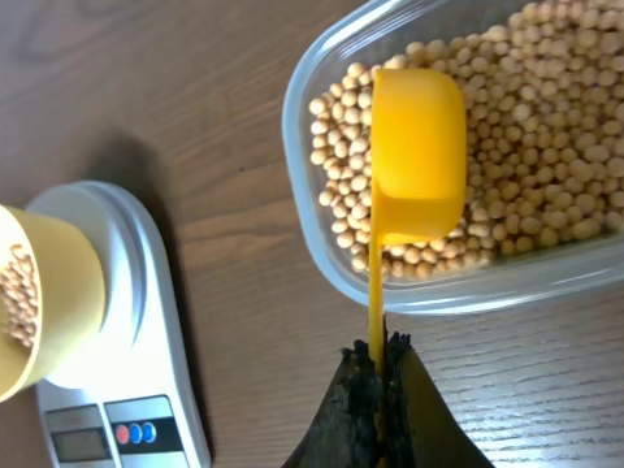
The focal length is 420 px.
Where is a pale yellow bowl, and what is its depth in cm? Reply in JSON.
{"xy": [0, 368], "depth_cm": 27.0}
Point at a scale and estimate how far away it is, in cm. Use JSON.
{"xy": [116, 401], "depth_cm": 29.0}
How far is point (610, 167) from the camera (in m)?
0.151
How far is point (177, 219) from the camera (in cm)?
29.7
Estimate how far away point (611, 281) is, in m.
0.129
